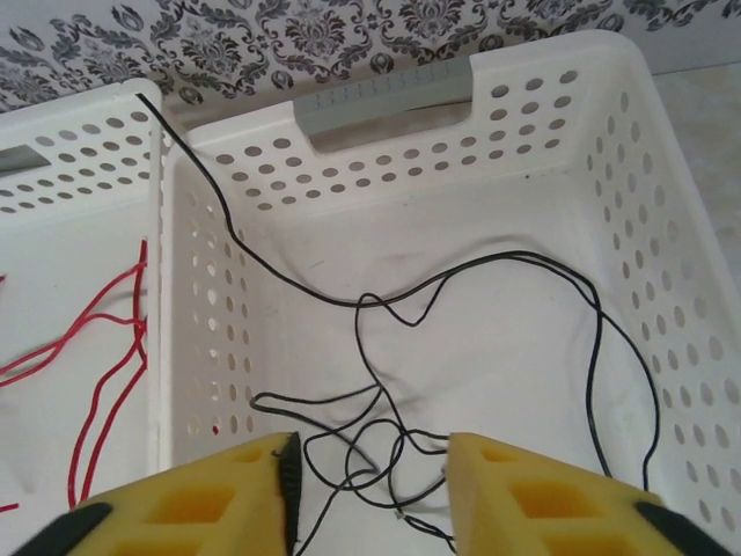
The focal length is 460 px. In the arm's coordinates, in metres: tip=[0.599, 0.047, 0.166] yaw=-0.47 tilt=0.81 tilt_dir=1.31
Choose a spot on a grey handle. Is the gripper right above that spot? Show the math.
Grey handle: at (441, 81)
Spot straight below the gripper: (433, 448)
Offset right in the image ≈ 0.017 m
Offset up in the image ≈ 0.148 m
Image right, in the arm's axes = (cos(yaw), sin(yaw)) = (cos(-0.47), sin(-0.47)) = (0.892, -0.453)
Image up, in the arm's axes = (-sin(yaw), cos(yaw)) = (0.453, 0.892)
Move = offset right × image right + offset up × image up = 0.017 × (0.892, -0.453) + 0.148 × (0.453, 0.892) = (0.082, 0.124) m
Goal = tip + move = (0.599, 0.047) + (0.082, 0.124) = (0.681, 0.171) m
Length of the move = √(0.082² + 0.124²) = 0.149 m
Lined up (within 0.02 m)? 0.149 ≥ 0.02, so no
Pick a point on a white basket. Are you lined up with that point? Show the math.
White basket: at (564, 167)
Spot straight below the gripper: (433, 448)
Offset right in the image ≈ 0.079 m
Offset up in the image ≈ 0.145 m
Image right, in the arm's axes = (cos(yaw), sin(yaw)) = (cos(-0.47), sin(-0.47)) = (0.892, -0.453)
Image up, in the arm's axes = (-sin(yaw), cos(yaw)) = (0.453, 0.892)
Move = offset right × image right + offset up × image up = 0.079 × (0.892, -0.453) + 0.145 × (0.453, 0.892) = (0.136, 0.094) m
Goal = tip + move = (0.599, 0.047) + (0.136, 0.094) = (0.735, 0.141) m
Length of the move = √(0.136² + 0.094²) = 0.165 m
Lined up (within 0.02 m)? 0.165 ≥ 0.02, so no
